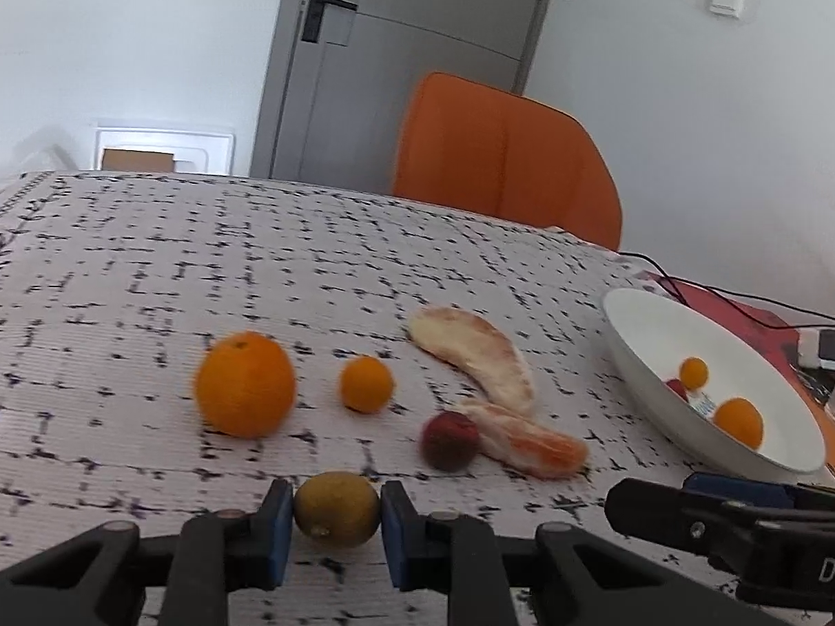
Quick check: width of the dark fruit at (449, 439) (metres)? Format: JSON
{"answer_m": 0.026}

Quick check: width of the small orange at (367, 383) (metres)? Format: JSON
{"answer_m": 0.025}

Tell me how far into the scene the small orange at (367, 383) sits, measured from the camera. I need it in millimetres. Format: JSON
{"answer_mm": 225}

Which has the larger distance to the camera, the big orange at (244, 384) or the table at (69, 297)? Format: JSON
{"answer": "table"}

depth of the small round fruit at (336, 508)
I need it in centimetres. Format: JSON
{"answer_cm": 13.1}

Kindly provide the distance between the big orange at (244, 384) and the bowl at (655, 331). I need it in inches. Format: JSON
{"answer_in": 12.7}

